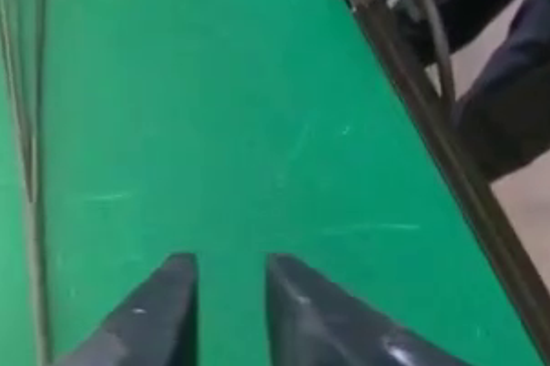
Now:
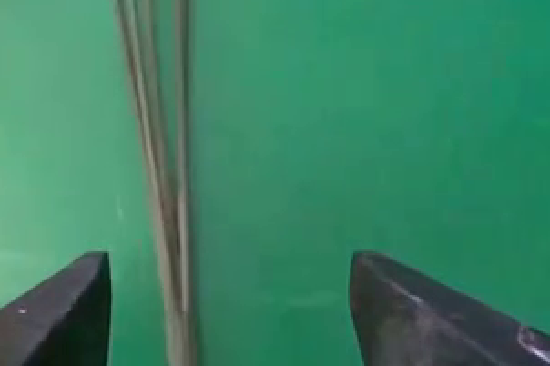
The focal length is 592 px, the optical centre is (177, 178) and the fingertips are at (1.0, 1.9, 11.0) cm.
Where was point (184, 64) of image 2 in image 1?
[38, 58]
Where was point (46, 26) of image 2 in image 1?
out of view
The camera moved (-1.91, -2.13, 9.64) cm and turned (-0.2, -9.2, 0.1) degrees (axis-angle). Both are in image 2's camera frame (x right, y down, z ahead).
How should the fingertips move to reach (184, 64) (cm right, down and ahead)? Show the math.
Match in image 1: (38, 58)
Lens distortion: small
Corrected for the turn = (38, 58) rotated by (0.2, 9.2, -0.1) degrees = (135, 59)
Shift in x = 135 − 184 = -49 px
Pixels from centre = 135 − 177 = -42 px
Depth = (focal length × move right − pixels from centre × move ahead) ÷ shift = (592 × (-1.91) − (-42) × 9.64) ÷ (-49) = (-1130.72 − (-404.88)) ÷ (-49) = -725.84 ÷ (-49) = 14.8 cm
Right of the camera = (x − centre x) × depth ÷ focal length = (184 − 177) × 14.8 ÷ 592 = 0.2 cm
Down from the camera = (y − centre y) × depth ÷ focal length = (64 − 178) × 14.8 ÷ 592 = -2.9 cm
From the fingertips = (right, down, depth) − fingertips = (0.2, -2.9, 14.8) − (1.0, 1.9, 11.0) = (-0.8, -4.8, 3.8) cm
Between the fingers? no
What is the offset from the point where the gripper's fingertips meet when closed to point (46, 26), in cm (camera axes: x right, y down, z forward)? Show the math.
Match in image 1: out of view, so can't triangulate
Depth by eye ≈ 15.3 cm
Right of the camera = (x − centre x) × depth ÷ focal length = (46 − 177) × 15.3 ÷ 592 = -3.4 cm
Down from the camera = (y − centre y) × depth ÷ focal length = (26 − 178) × 15.3 ÷ 592 = -3.9 cm
From the fingertips = (right, down, depth) − fingertips = (-3.4, -3.9, 15.3) − (1.0, 1.9, 11.0) = (-4.4, -5.8, 4.3) cm
Between the fingers? no
